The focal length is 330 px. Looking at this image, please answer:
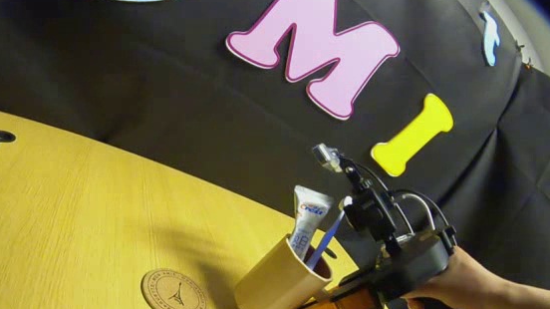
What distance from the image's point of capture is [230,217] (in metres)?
0.633

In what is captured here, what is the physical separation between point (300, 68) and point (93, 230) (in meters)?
0.534

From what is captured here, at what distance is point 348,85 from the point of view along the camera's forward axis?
0.722 m

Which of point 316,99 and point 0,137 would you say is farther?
point 316,99

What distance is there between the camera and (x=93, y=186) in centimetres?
43.1

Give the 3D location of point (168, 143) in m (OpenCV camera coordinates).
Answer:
(-0.222, -0.032, 0.658)

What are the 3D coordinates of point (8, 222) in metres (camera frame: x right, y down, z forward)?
(-0.287, 0.069, 0.251)

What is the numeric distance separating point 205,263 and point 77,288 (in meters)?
0.213

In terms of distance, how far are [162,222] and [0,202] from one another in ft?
0.813

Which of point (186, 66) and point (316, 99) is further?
point (316, 99)

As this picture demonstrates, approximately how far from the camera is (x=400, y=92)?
776 millimetres

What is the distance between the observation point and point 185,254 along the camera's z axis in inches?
16.27

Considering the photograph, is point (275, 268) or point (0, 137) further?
point (0, 137)

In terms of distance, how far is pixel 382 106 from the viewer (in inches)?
30.79

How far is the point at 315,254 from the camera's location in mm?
341

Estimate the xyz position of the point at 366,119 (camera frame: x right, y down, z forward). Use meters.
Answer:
(0.233, -0.110, 0.786)

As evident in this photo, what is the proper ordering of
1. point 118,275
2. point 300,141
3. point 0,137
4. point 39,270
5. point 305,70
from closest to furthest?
point 39,270
point 118,275
point 0,137
point 305,70
point 300,141

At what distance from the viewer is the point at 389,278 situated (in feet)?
0.872

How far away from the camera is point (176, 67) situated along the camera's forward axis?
0.576 metres

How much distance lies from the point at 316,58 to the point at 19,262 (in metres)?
0.660

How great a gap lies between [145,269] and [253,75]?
0.471 metres

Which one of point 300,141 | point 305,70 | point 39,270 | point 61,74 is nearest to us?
point 39,270

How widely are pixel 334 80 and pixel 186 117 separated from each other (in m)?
0.339
